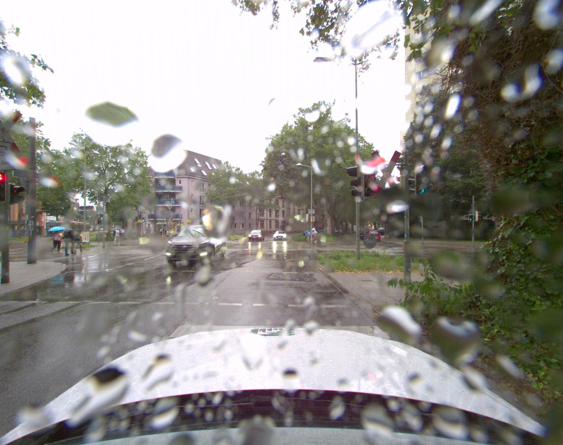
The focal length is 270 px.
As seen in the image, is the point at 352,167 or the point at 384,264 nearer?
the point at 352,167

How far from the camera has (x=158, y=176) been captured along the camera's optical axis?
5187 centimetres

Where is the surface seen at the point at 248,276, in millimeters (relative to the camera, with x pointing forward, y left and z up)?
(8131, 1022, -1623)

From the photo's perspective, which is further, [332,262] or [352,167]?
[332,262]

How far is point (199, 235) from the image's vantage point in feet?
35.3

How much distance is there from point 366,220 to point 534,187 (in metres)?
26.7

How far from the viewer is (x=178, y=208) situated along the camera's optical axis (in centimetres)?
5258

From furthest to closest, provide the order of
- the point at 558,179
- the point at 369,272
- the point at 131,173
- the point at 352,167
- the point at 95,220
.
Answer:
the point at 131,173 > the point at 95,220 > the point at 558,179 > the point at 369,272 > the point at 352,167

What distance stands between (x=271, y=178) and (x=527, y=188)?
87.0 feet

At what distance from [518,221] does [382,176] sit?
41729 mm

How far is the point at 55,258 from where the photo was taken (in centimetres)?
1670

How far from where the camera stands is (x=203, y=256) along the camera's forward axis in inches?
421

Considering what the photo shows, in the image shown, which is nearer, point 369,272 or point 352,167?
point 352,167

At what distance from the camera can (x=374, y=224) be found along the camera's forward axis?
720 cm

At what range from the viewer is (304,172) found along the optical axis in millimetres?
38338

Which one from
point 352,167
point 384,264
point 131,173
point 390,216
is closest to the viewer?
point 352,167

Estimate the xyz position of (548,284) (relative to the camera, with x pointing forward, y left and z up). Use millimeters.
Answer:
(2993, -2826, -654)

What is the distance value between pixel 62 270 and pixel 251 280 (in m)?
7.93

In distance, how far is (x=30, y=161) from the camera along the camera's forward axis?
25.2 ft

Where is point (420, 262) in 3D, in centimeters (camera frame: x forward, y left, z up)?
(982, -490, -140)

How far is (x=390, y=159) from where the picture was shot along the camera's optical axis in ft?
23.7

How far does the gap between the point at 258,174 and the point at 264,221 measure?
15.8m

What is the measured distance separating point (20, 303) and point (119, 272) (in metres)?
3.63
